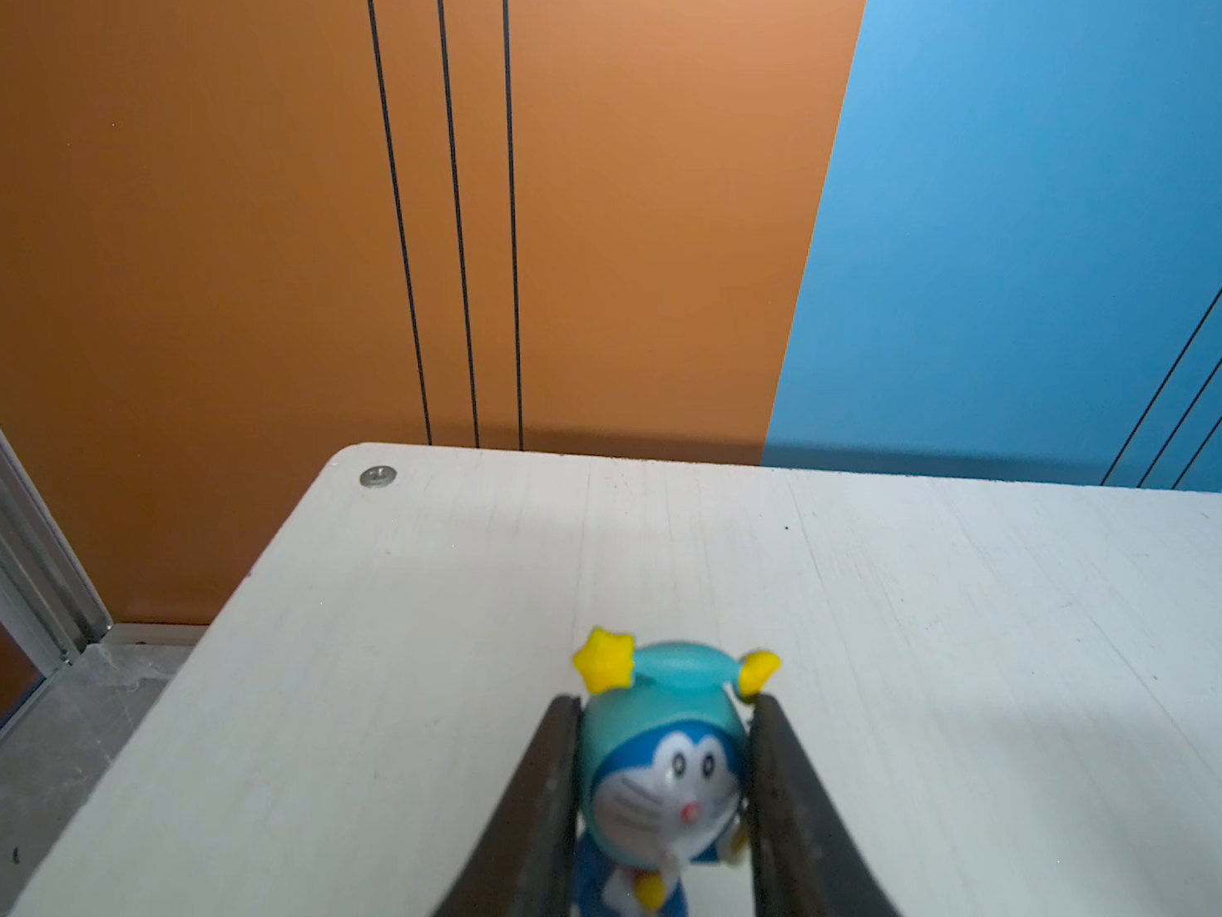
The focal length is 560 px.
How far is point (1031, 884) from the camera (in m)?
0.121
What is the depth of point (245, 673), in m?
0.139
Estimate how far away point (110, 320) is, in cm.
38.7
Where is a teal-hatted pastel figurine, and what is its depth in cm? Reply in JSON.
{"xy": [660, 731], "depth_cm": 7.5}
